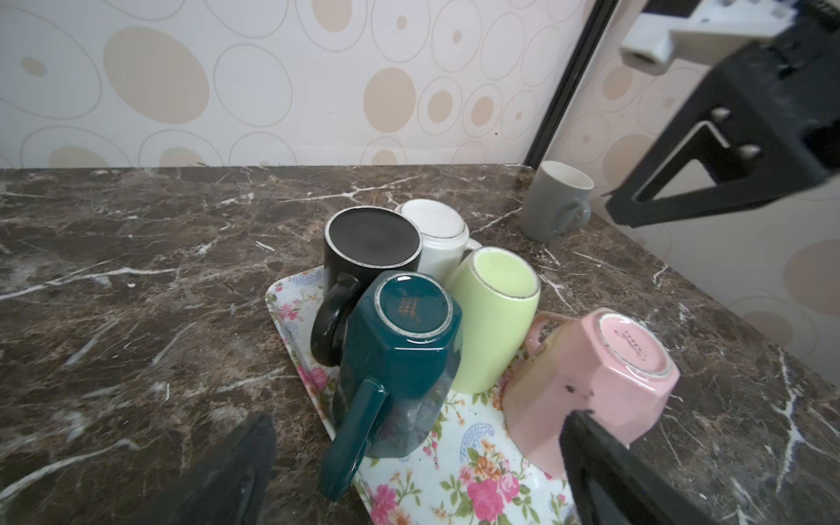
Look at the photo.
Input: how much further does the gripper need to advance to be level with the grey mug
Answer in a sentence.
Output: Along where the gripper points, the separation between its tips and the grey mug is 0.359 m.
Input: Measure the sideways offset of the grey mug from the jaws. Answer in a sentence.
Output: The off-center distance of the grey mug from the gripper centerline is 0.206 m to the right.
